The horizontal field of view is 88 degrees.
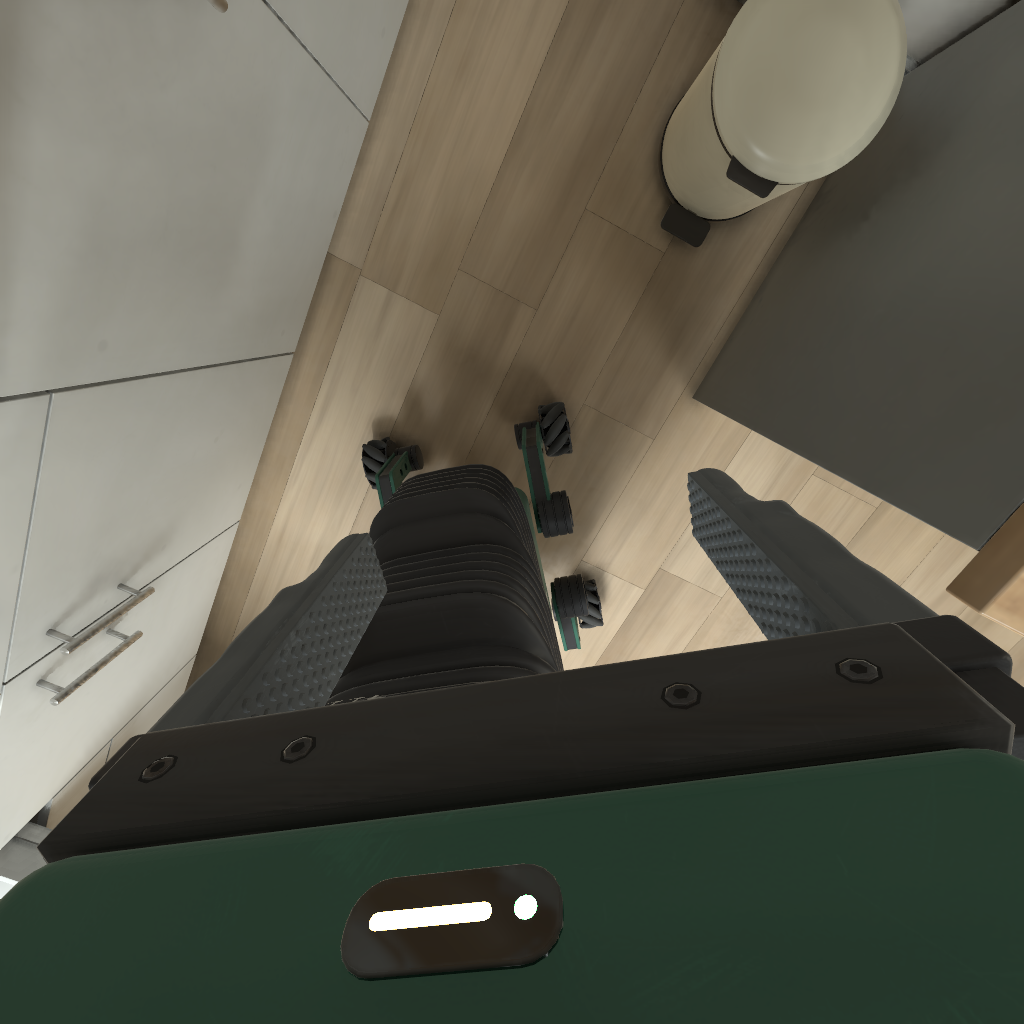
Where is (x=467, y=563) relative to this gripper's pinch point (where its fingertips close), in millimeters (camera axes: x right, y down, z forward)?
(-67, 62, 533)

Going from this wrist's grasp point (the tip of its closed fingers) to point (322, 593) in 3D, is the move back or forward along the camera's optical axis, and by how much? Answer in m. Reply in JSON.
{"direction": "back", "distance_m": 0.039}

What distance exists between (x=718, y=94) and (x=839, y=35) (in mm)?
148

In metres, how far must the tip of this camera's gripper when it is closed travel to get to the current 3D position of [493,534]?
0.606

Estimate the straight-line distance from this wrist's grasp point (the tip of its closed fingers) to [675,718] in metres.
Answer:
0.126

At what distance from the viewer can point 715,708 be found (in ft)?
0.203

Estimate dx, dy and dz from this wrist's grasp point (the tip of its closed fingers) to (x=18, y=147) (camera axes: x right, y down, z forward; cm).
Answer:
(-37.9, -28.3, 21.4)

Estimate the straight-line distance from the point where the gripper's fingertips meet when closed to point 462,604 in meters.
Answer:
0.482

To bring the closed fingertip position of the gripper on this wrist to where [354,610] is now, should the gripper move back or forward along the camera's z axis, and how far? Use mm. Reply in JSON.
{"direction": "back", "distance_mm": 22}

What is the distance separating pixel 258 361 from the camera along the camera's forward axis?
93.4cm

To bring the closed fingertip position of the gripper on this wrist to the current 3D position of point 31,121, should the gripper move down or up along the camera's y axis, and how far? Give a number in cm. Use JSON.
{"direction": "up", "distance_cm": 30.3}

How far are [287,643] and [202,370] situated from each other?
0.801m

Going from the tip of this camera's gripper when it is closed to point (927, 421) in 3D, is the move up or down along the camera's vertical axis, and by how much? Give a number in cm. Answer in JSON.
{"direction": "up", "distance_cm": 10.0}

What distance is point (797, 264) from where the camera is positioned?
39.30 inches

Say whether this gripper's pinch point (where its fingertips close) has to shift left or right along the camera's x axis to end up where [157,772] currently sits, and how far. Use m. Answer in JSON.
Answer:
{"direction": "left", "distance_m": 0.054}

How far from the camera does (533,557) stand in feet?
3.030

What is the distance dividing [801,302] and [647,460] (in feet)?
1.522

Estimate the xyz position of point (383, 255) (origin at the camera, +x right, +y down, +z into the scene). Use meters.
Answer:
(-0.277, -0.553, 1.138)

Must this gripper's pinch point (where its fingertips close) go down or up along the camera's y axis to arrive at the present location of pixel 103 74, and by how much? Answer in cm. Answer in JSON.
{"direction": "up", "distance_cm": 36.9}

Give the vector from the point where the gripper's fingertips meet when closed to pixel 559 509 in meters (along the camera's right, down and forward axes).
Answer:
(0.087, -0.013, 0.844)
